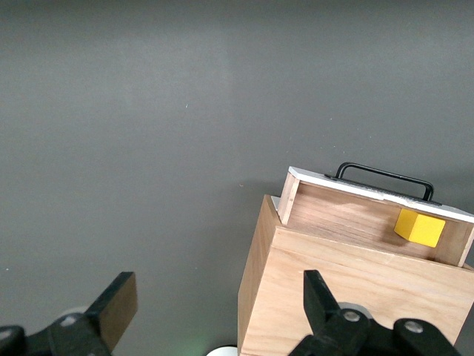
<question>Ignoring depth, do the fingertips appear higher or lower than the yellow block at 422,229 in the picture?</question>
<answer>lower</answer>
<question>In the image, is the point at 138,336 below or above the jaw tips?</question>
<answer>below</answer>
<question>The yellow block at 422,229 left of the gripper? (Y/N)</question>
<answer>N</answer>
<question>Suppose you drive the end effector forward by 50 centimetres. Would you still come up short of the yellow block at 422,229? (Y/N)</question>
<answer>N</answer>
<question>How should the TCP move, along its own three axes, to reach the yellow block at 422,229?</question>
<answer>30.8 centimetres right; 4.3 centimetres down; 29.7 centimetres forward</answer>
